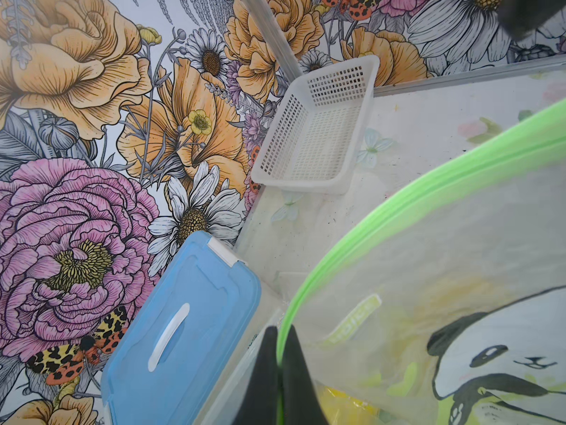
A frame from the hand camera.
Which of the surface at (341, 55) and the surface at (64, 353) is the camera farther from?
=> The surface at (341, 55) lies farther out.
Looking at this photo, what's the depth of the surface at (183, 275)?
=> Looks like 47.4 centimeters.
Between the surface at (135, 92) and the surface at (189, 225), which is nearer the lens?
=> the surface at (135, 92)
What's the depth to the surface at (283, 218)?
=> Somewhere near 64.3 centimeters.
